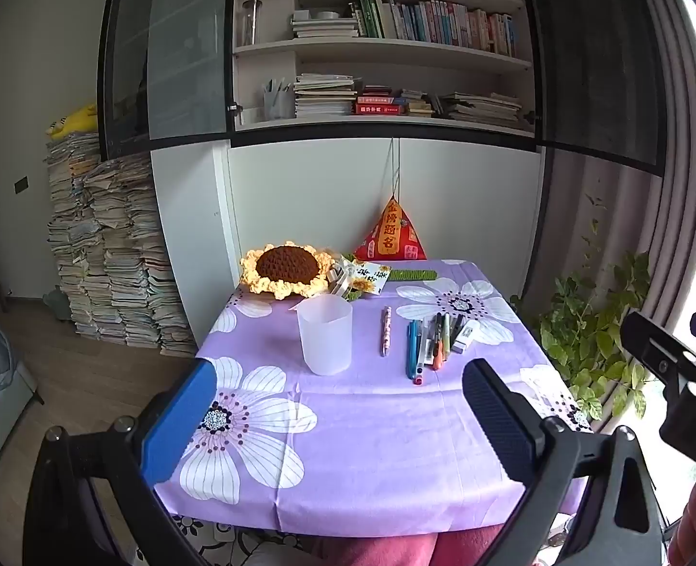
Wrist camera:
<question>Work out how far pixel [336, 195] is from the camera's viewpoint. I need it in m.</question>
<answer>Maybe 0.859 metres.</answer>
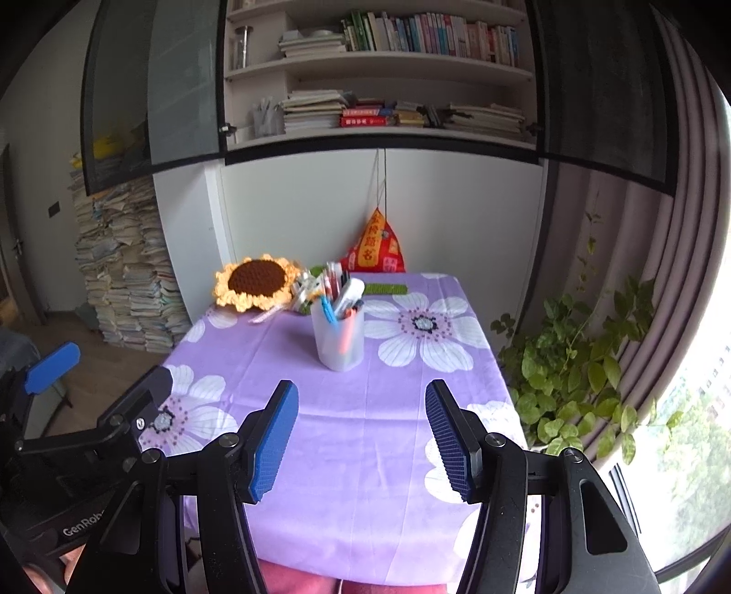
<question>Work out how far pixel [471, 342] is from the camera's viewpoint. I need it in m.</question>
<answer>Maybe 0.465 metres.</answer>
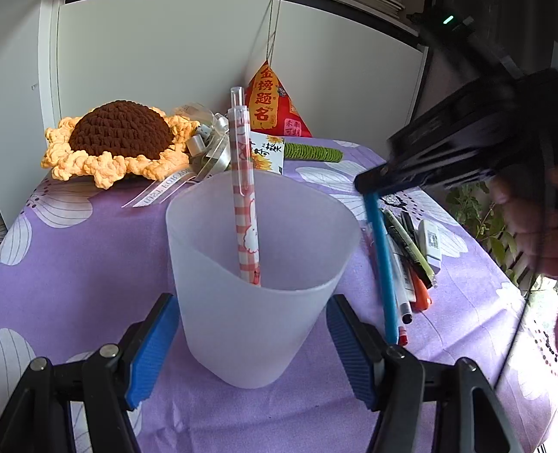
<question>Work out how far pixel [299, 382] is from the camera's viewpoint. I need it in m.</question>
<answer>Maybe 0.134 metres.</answer>
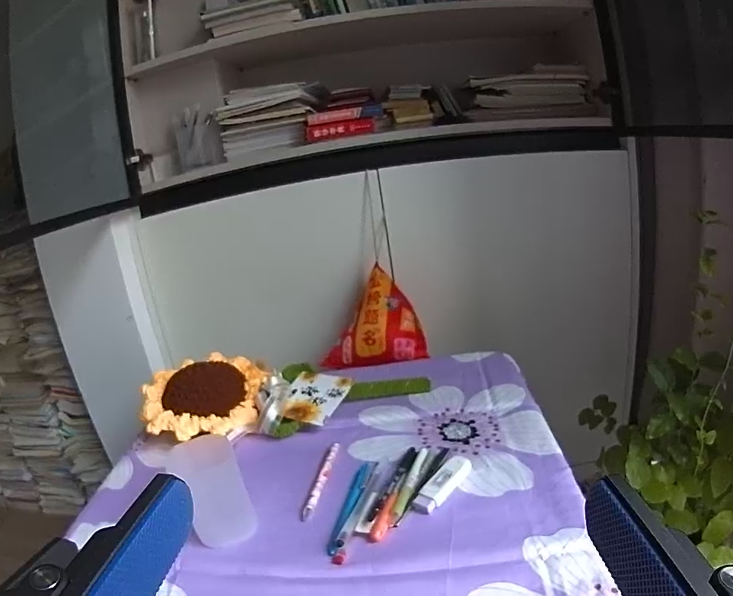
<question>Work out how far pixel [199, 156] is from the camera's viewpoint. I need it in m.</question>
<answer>Maybe 0.900 metres.</answer>
